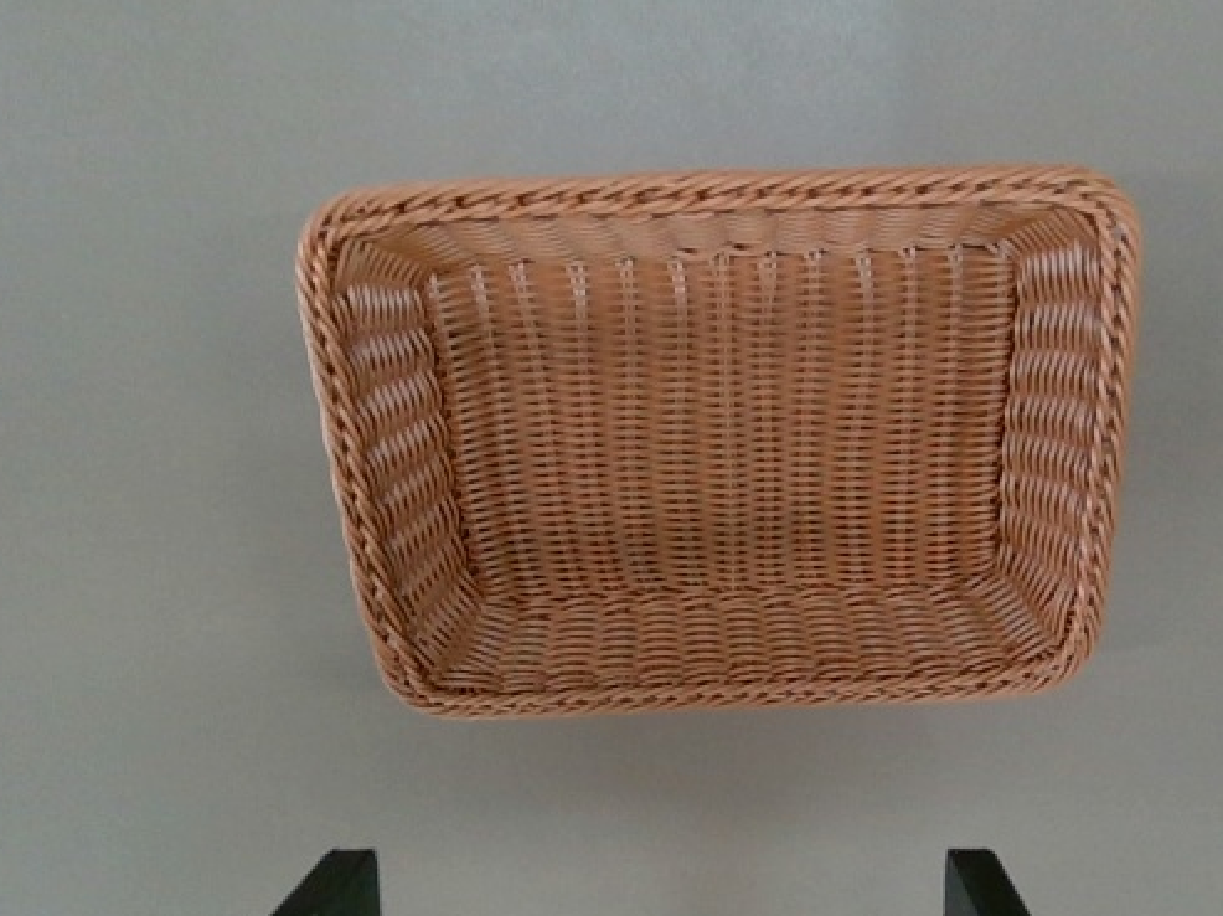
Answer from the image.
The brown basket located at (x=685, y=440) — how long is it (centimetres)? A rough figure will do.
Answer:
Roughly 34 centimetres
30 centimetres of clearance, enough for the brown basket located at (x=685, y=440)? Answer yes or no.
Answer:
Yes
